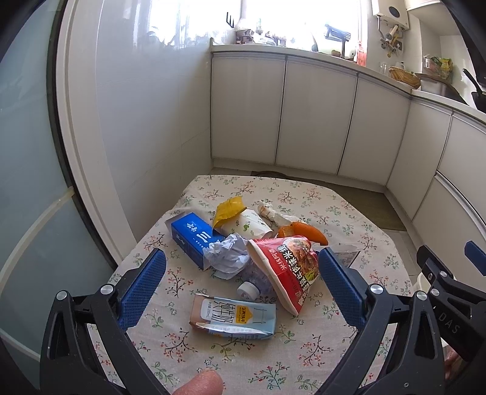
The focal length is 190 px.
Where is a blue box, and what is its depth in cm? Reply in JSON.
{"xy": [191, 240], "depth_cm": 32.3}
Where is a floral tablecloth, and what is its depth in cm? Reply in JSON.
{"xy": [213, 358], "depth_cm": 18.7}
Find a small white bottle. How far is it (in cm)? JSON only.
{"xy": [249, 290], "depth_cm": 25.3}
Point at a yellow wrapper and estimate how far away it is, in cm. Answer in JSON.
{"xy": [228, 210], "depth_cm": 36.5}
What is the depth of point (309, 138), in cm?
97.0
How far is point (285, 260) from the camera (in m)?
0.255
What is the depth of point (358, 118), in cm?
83.7
